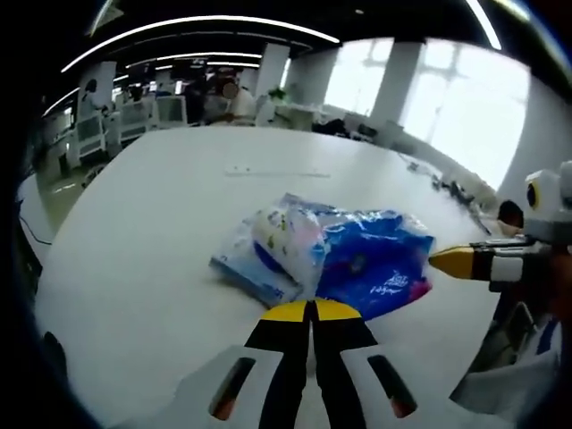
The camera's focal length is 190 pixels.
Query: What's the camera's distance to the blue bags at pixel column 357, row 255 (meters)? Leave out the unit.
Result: 0.138
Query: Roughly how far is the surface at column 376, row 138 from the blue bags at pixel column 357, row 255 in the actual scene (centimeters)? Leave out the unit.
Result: 239.3
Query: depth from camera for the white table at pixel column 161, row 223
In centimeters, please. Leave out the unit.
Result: 24.8
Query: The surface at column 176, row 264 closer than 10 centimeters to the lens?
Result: no
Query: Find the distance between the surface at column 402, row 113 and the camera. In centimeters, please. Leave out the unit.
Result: 223.7
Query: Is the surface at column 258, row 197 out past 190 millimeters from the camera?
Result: yes
